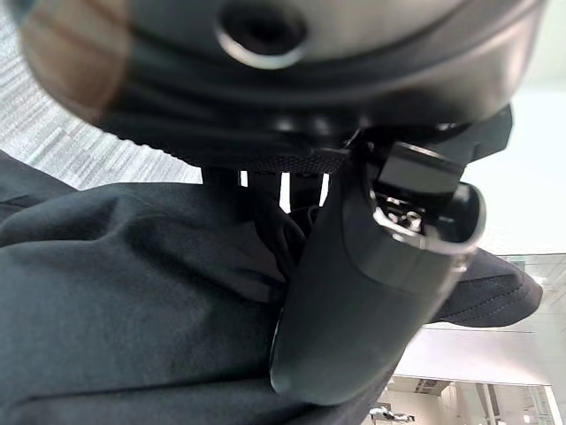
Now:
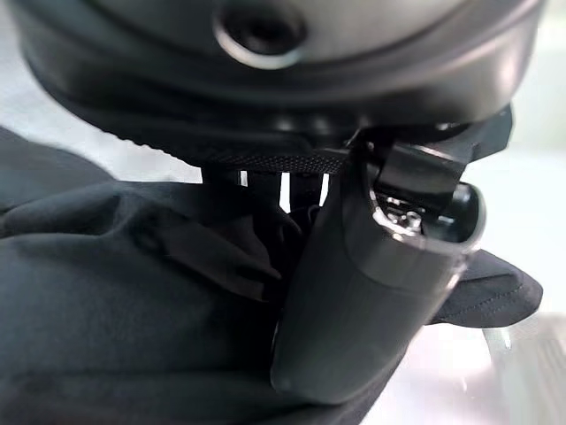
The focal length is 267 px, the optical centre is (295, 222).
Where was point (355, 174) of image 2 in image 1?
on the gripper
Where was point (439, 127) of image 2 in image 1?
on the gripper
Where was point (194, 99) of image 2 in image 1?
on the gripper
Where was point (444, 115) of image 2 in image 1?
on the gripper
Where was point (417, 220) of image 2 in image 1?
on the gripper
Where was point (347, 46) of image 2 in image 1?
on the gripper
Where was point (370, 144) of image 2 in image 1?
on the gripper
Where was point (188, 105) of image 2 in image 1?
on the gripper
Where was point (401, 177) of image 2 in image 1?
on the gripper
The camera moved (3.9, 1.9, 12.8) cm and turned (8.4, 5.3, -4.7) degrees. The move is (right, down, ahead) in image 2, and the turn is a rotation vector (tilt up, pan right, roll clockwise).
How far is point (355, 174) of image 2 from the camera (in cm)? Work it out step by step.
Match in image 1: it moves with the camera, so can't triangulate
Depth ≈ 6.0 cm
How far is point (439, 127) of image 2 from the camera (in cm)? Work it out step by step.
Match in image 1: it moves with the camera, so can't triangulate
Depth ≈ 5.6 cm
